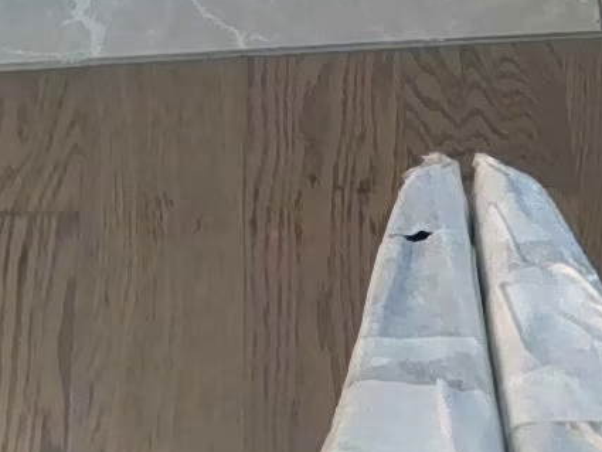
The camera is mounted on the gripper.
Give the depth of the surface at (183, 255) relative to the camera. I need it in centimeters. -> Around 72.3 centimeters
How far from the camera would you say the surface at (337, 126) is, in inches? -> Around 29.4 inches
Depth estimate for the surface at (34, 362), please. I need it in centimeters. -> Around 70.7 centimeters
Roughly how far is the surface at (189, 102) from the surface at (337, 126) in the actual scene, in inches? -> Around 4.9 inches
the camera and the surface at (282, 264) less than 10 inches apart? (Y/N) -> N
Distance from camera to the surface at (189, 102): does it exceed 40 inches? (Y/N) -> N
